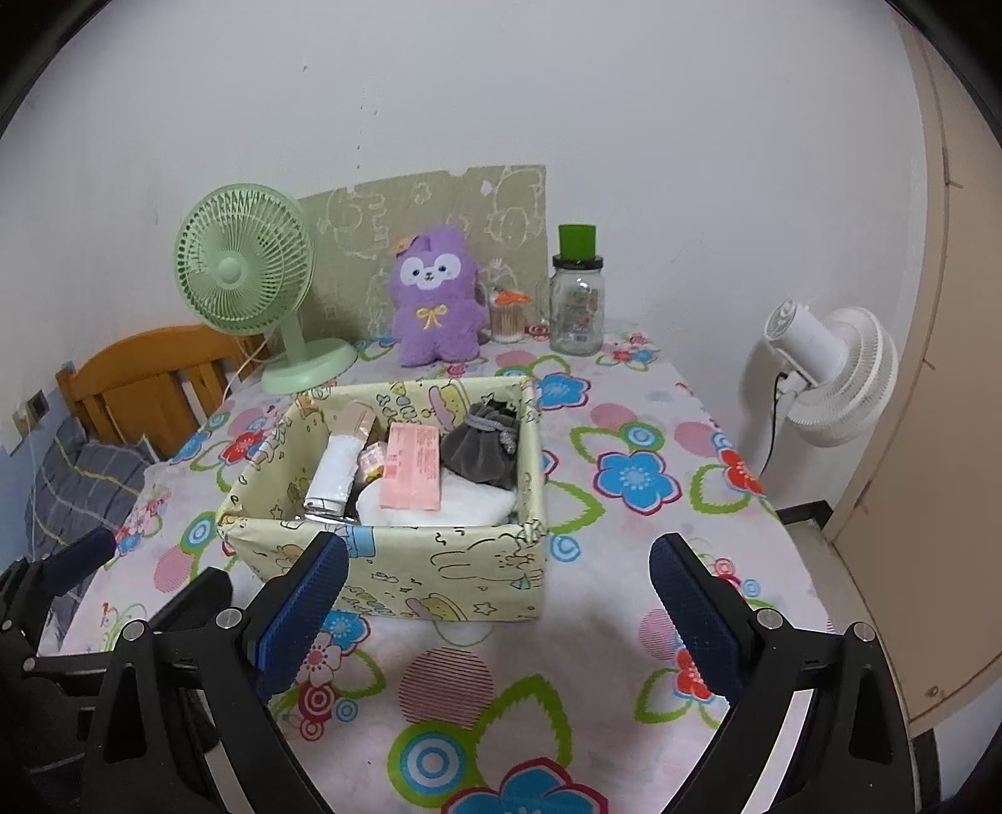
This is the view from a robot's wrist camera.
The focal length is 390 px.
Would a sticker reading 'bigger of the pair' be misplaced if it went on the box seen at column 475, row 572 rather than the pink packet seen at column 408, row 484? no
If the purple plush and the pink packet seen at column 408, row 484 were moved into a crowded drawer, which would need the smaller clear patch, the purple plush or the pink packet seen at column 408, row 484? the pink packet
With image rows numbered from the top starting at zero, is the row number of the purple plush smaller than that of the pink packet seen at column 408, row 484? yes
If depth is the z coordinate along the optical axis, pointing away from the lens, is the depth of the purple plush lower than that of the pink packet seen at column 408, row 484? no
